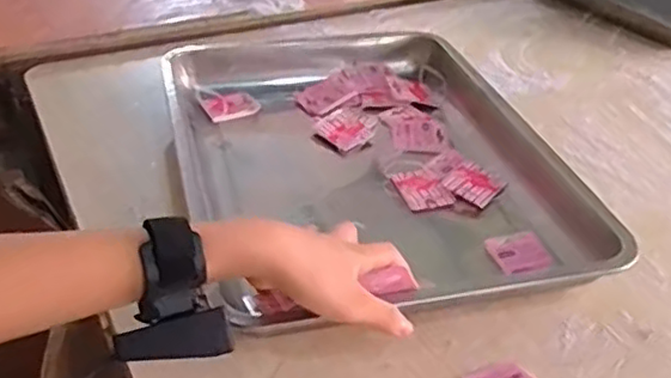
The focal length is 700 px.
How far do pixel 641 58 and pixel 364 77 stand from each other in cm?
40.1

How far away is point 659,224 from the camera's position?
2.136ft

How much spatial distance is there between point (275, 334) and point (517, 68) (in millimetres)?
550

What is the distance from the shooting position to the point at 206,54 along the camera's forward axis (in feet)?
2.669

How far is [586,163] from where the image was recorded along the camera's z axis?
2.394 ft

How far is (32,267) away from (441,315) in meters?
0.305

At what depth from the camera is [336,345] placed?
507mm

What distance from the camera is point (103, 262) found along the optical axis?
37.5 cm

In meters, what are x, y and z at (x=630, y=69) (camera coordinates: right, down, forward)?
(0.380, -0.153, 0.916)

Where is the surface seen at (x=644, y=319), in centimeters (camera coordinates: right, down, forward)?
(24.1, 10.3, 55.2)

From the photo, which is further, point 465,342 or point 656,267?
point 656,267

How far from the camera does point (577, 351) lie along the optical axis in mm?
521

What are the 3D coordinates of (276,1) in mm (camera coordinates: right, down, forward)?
(-83, -263, 979)

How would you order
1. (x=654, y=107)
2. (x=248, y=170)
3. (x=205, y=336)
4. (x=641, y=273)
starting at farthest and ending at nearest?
(x=654, y=107)
(x=248, y=170)
(x=641, y=273)
(x=205, y=336)

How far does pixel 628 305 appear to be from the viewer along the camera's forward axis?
1.844 ft

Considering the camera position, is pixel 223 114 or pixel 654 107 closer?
pixel 223 114

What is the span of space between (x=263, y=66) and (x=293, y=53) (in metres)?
0.045

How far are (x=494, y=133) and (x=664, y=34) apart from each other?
0.382 metres

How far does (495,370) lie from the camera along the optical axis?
500 millimetres

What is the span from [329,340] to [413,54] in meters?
0.444

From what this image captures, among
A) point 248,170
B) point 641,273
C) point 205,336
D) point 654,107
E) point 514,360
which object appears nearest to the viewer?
point 205,336

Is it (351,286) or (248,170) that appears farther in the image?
(248,170)

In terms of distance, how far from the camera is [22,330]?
36.8 cm
